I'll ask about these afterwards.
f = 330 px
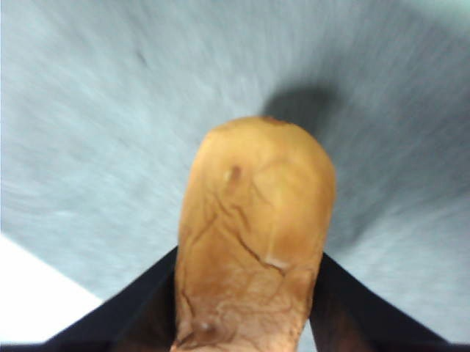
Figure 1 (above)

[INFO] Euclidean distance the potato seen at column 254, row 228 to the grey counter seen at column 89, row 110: 12.3 centimetres
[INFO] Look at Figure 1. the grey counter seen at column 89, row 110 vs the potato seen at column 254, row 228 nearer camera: the potato
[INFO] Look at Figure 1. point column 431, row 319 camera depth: 15.7 centimetres
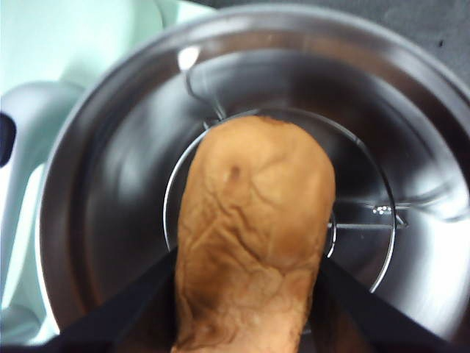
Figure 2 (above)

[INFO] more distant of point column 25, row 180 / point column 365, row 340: point column 25, row 180
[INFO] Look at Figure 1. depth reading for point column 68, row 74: 16.7 centimetres
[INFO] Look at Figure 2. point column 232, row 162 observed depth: 8.9 centimetres
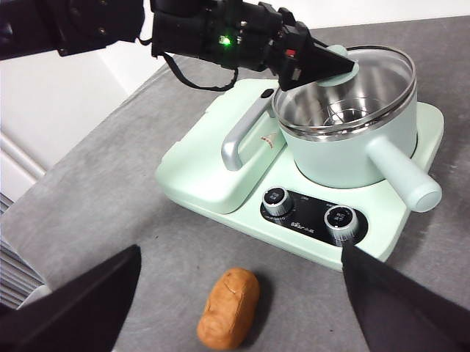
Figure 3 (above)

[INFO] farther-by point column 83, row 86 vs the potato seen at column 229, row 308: 108.6 centimetres
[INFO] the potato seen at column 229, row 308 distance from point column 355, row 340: 13.4 centimetres
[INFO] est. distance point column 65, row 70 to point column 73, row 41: 127.7 centimetres
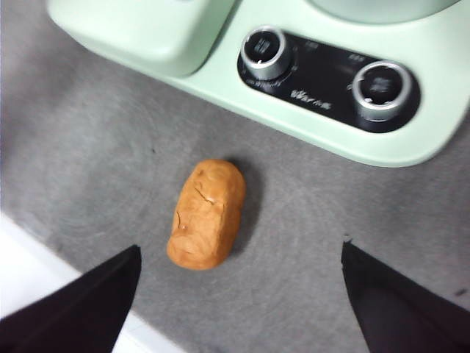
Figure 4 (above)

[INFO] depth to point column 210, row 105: 33.1 centimetres
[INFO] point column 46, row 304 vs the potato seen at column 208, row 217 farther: the potato seen at column 208, row 217
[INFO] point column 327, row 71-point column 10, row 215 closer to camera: point column 327, row 71
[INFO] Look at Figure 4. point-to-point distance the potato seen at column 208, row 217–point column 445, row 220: 17.8 centimetres
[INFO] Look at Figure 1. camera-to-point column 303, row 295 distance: 9.6 centimetres
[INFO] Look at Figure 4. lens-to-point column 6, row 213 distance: 38.7 centimetres
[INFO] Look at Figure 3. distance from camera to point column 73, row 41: 28.9 centimetres
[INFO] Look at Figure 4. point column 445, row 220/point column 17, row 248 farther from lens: point column 17, row 248
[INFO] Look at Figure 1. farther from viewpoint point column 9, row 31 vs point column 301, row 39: point column 9, row 31
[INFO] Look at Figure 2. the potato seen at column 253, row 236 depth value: 8.8 centimetres
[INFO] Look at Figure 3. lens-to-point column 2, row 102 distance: 122.9 centimetres
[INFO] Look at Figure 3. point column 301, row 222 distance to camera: 39.2 centimetres
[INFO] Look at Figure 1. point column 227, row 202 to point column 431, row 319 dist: 13.0 centimetres
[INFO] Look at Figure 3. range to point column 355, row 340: 33.9 centimetres
